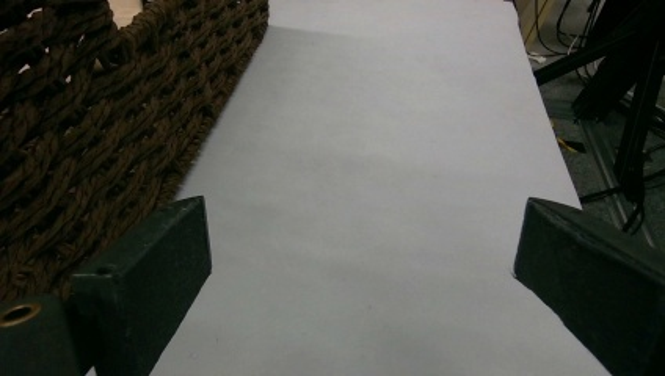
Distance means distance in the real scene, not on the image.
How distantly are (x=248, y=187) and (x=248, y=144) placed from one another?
1.20 inches

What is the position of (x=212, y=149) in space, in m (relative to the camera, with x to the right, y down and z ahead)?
(-0.067, -0.021, 0.191)

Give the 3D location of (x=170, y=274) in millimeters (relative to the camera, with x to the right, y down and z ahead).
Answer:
(-34, 18, 71)

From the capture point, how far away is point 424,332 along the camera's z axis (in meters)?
0.14

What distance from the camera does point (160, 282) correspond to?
6.8 cm

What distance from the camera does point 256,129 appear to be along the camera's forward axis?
203 mm

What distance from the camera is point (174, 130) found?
0.16m

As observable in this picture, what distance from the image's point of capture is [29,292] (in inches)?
3.92

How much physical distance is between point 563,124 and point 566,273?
4.684 feet

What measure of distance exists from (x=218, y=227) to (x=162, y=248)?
3.76 inches

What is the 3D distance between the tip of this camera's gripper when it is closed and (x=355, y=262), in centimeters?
4.9

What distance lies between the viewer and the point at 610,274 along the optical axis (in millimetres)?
62

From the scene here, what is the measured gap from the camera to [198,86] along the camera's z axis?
17.8 centimetres

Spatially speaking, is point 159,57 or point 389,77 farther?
point 389,77

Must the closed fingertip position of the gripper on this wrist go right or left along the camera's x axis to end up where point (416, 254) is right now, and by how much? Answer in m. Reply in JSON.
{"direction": "right", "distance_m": 0.030}

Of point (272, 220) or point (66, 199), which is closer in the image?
point (66, 199)

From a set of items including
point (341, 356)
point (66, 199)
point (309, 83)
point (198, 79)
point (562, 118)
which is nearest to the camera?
point (66, 199)

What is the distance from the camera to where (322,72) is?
24.0 centimetres

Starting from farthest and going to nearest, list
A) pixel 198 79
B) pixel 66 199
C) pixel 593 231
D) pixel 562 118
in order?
pixel 562 118 → pixel 198 79 → pixel 66 199 → pixel 593 231

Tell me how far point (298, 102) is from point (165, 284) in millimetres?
168

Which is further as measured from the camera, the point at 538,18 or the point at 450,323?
the point at 538,18

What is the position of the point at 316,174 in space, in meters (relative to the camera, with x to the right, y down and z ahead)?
(-0.009, -0.007, 0.183)

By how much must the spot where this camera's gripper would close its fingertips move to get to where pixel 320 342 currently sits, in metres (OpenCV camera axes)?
(-0.013, 0.054, 0.020)

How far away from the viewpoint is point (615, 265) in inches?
2.41

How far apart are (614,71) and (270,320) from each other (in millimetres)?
1379

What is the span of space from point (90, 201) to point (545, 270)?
0.14 meters

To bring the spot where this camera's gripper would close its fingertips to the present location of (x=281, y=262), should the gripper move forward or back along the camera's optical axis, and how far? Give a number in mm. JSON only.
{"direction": "forward", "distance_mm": 40}
